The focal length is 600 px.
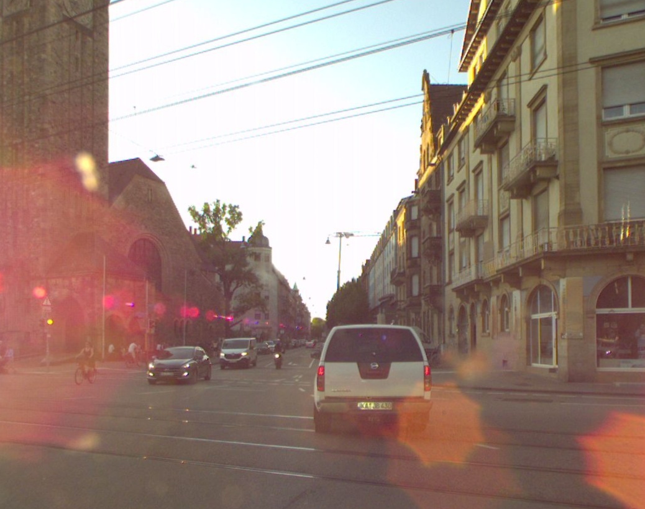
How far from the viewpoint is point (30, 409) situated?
13956 mm

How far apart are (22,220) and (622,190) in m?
45.4

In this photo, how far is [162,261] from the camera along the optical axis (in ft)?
215

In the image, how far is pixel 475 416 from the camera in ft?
39.7

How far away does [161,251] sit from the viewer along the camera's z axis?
214 ft

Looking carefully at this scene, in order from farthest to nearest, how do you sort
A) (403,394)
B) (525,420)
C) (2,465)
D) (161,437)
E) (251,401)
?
(251,401), (525,420), (161,437), (403,394), (2,465)

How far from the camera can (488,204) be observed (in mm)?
33511

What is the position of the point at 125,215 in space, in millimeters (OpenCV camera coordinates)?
(-19330, -3583, 60230)

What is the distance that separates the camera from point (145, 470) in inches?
274

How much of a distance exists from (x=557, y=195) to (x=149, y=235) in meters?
48.3

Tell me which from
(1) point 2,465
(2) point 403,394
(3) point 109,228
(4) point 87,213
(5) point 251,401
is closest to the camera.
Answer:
(1) point 2,465

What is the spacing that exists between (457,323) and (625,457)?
3333 cm

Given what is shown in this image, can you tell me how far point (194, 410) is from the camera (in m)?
13.3

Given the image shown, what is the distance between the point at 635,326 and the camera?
21061mm

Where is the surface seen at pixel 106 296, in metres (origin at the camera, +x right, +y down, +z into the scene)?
(-16.97, 3.38, 47.30)

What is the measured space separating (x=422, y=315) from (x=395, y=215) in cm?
2769

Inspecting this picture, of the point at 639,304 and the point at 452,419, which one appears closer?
the point at 452,419

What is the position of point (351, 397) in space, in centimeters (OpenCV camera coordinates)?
(42, 209, 867)

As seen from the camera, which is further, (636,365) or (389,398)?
(636,365)

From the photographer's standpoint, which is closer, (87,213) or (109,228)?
(87,213)

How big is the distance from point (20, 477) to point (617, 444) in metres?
7.95

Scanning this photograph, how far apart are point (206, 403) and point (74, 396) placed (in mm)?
4962

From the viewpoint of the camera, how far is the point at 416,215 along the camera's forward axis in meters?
57.8
